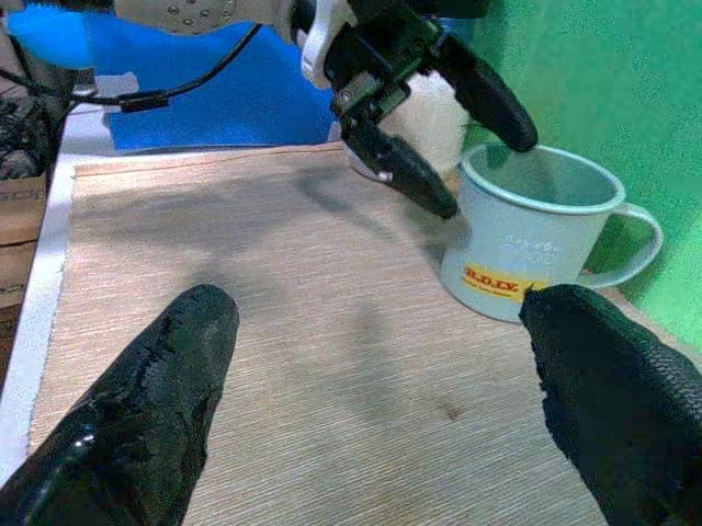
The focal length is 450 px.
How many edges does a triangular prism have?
Nine edges.
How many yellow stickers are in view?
There is one yellow sticker.
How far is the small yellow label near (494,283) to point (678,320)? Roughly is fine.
11 cm
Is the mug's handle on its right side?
Yes, on the right.
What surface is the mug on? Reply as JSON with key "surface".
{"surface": "beige woven-looking mat"}
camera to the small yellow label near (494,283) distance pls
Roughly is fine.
25 cm
